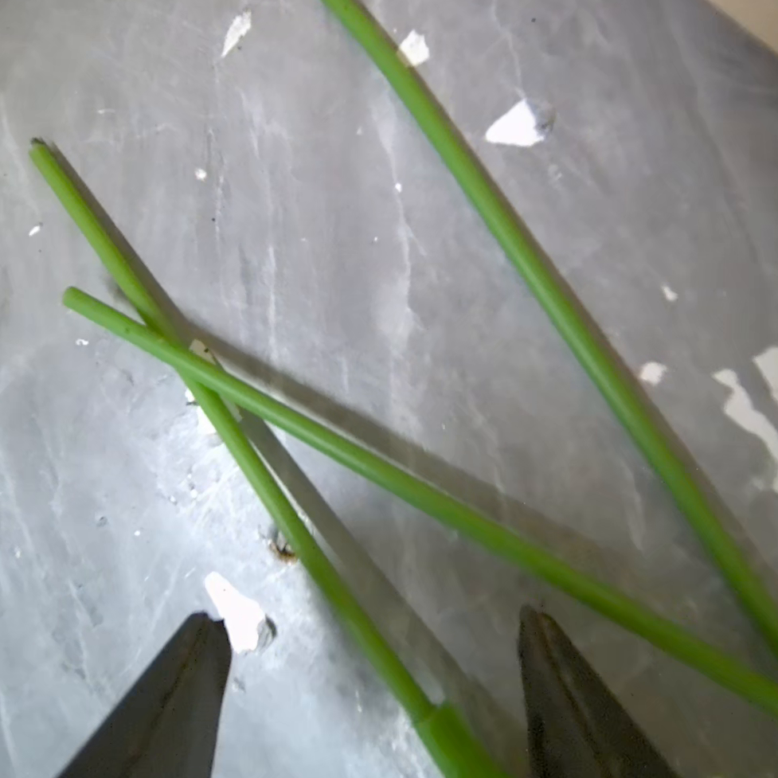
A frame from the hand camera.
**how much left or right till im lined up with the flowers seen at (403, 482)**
Right by 0.009 m

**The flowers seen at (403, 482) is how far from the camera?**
Around 0.110 m

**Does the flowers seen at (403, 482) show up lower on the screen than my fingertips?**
No

